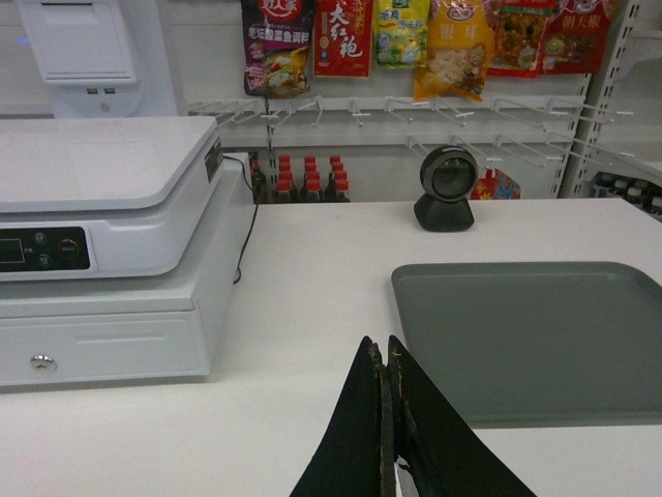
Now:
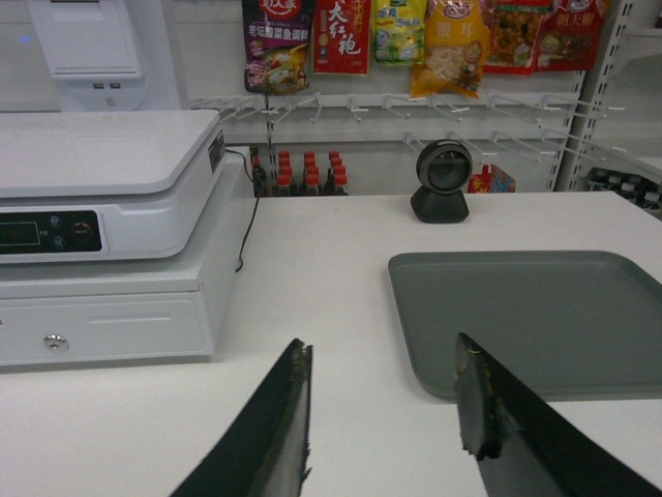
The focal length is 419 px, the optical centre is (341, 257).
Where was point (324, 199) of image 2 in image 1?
[325, 206]
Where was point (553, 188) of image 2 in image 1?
[558, 193]
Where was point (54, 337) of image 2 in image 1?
[41, 357]
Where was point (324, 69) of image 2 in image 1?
[325, 72]
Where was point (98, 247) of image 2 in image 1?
[86, 265]
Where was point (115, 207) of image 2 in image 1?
[104, 223]
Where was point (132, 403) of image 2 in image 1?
[123, 428]
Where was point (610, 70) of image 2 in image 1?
[617, 73]
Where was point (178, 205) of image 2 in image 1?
[171, 220]
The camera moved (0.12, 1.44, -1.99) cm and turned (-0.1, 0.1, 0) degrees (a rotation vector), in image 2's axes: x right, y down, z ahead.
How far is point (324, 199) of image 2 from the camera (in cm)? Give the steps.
In image 1: (325, 206)
Lens distortion: small
Without the rotation = (325, 206) rotated by (0.1, -0.1, 0) degrees = (324, 205)
Disparity in y = 205 - 199 = 6 px, too small to triangulate
Depth ≈ 80.1 cm
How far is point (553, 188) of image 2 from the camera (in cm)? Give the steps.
In image 1: (558, 193)
Lens distortion: small
Without the rotation = (558, 193) rotated by (0.1, -0.1, 0) degrees = (557, 192)
Disparity in x = 557 - 553 = 4 px, too small to triangulate
Depth ≈ 132.8 cm
